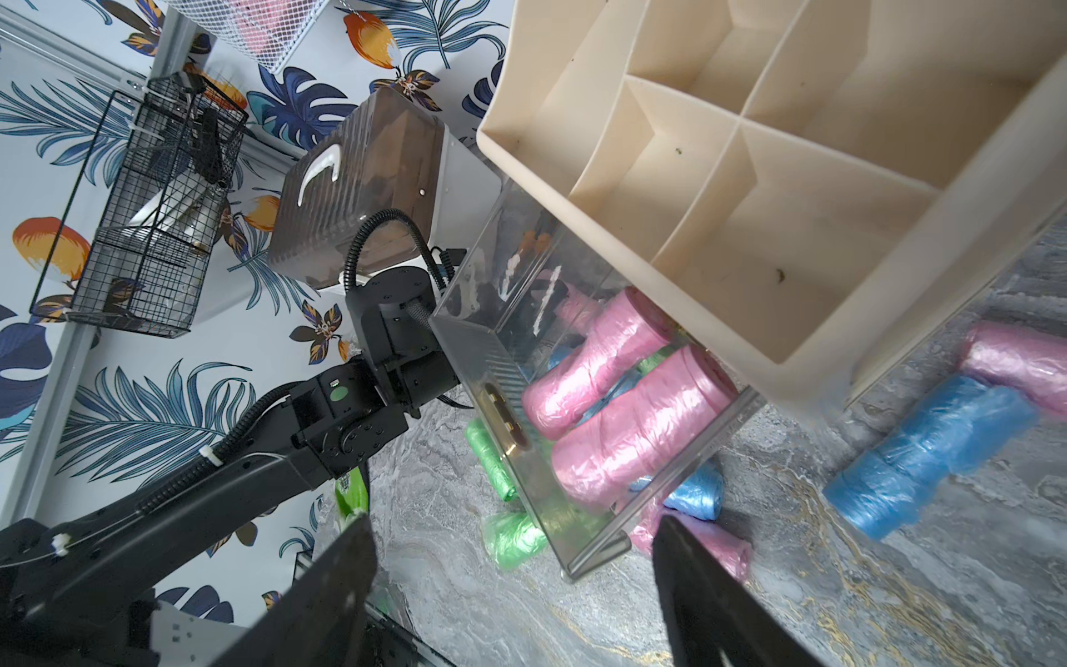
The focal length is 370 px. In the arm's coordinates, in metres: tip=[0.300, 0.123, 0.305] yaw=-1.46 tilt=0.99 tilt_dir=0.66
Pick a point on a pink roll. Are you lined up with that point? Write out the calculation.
Pink roll: pixel (620, 448)
Where the gripper would land if lowered straight down: (637, 513)
Gap right in the picture ≈ -0.016 m
Gap up in the picture ≈ 0.025 m
Picture right, in the arm's axes = (cos(yaw), sin(yaw)) = (cos(-1.46), sin(-1.46)) = (0.111, -0.994)
Picture up, in the arm's axes = (-sin(yaw), cos(yaw)) = (0.994, 0.111)
Move = gap right × picture right + gap up × picture up = -0.016 × (0.111, -0.994) + 0.025 × (0.994, 0.111) = (0.023, 0.019) m
Target = tip + move = (0.300, 0.123) + (0.023, 0.019) = (0.323, 0.142) m
Distance to move = √(0.023² + 0.019²) = 0.030 m
Lined up (within 0.02 m)? 0.030 ≥ 0.02, so no
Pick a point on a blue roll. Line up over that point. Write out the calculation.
Blue roll: pixel (891, 503)
Where the gripper would land if lowered straight down: (637, 513)
Gap right in the picture ≈ 0.091 m
Gap up in the picture ≈ -0.002 m
Picture right, in the arm's axes = (cos(yaw), sin(yaw)) = (cos(-1.46), sin(-1.46)) = (0.111, -0.994)
Picture up, in the arm's axes = (-sin(yaw), cos(yaw)) = (0.994, 0.111)
Move = gap right × picture right + gap up × picture up = 0.091 × (0.111, -0.994) + (-0.002) × (0.994, 0.111) = (0.008, -0.091) m
Target = tip + move = (0.300, 0.123) + (0.008, -0.091) = (0.308, 0.032) m
Distance to move = √(0.008² + (-0.091)²) = 0.091 m
Lined up to begin with (within 0.02 m)? 0.091 ≥ 0.02, so no
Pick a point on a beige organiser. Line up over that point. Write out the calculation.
Beige organiser: pixel (806, 163)
Where the gripper would land if lowered straight down: (637, 513)
Gap right in the picture ≈ 0.076 m
Gap up in the picture ≈ 0.094 m
Picture right, in the arm's axes = (cos(yaw), sin(yaw)) = (cos(-1.46), sin(-1.46)) = (0.111, -0.994)
Picture up, in the arm's axes = (-sin(yaw), cos(yaw)) = (0.994, 0.111)
Move = gap right × picture right + gap up × picture up = 0.076 × (0.111, -0.994) + 0.094 × (0.994, 0.111) = (0.102, -0.065) m
Target = tip + move = (0.300, 0.123) + (0.102, -0.065) = (0.402, 0.058) m
Distance to move = √(0.102² + (-0.065)²) = 0.121 m
Lined up to begin with (within 0.02 m)? 0.121 ≥ 0.02, so no
